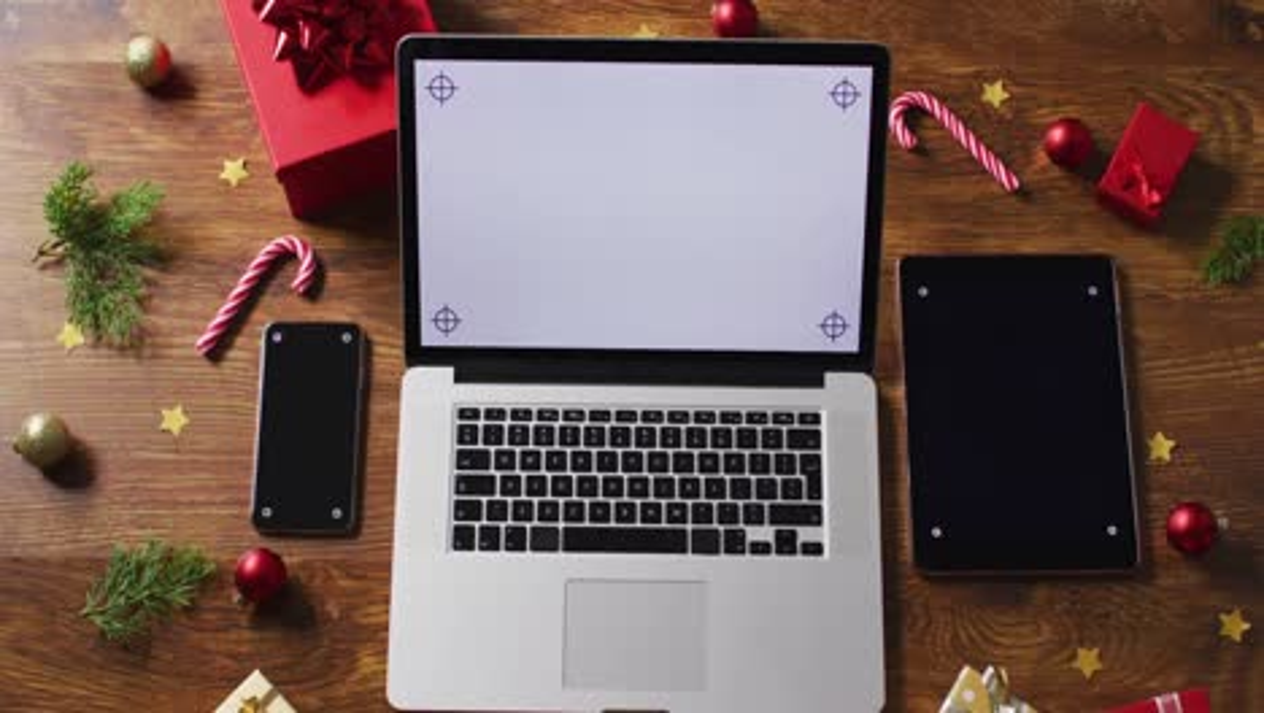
Along the camera's viewing axis, the red gift box located at column 1146, row 166 is one hundred ninety centimetres out.
Along the camera's viewing axis, the tablet is one hundred eighty-five centimetres out.
Along the camera's viewing axis, the laptop keyboard is one hundred eighty-two centimetres out.
Along the camera's viewing axis, the fir sprig located at column 101, row 252 is one hundred eighty-nine centimetres out.
Along the camera's viewing axis, the smartphone is one hundred eighty-five centimetres out.
Along the camera's viewing axis, the candy cane located at column 952, row 128 is one hundred ninety-two centimetres out.
